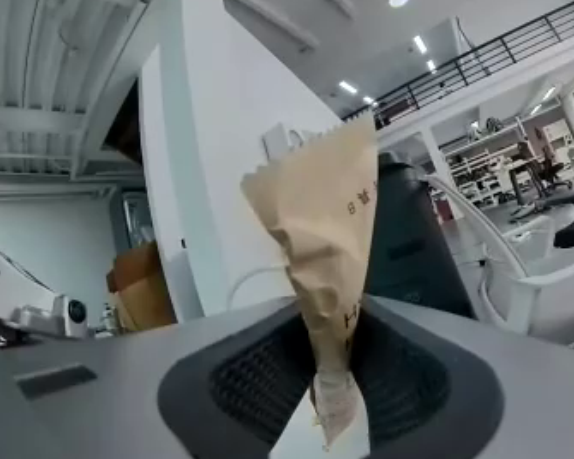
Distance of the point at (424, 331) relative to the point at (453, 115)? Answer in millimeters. 5298 millimeters
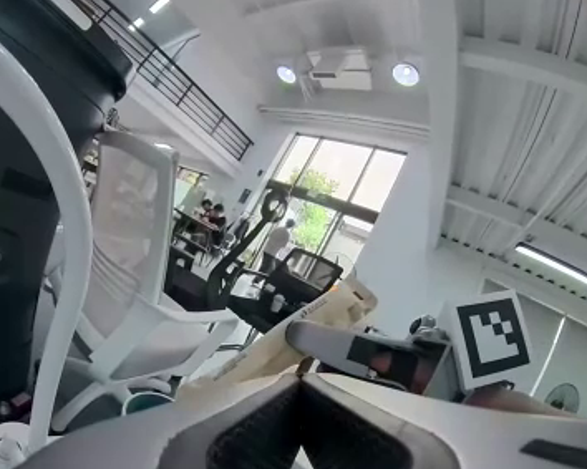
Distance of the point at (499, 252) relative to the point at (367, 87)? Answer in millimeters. 3861 millimeters
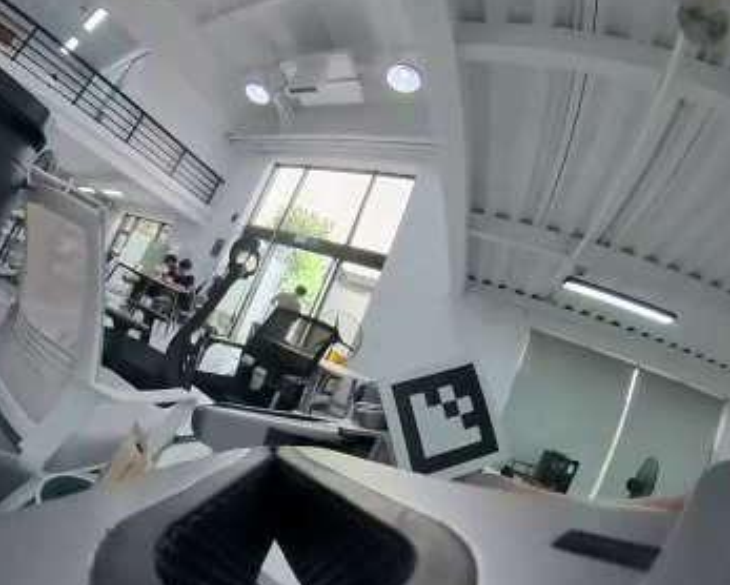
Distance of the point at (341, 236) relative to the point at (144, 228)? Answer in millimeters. 3873 millimeters
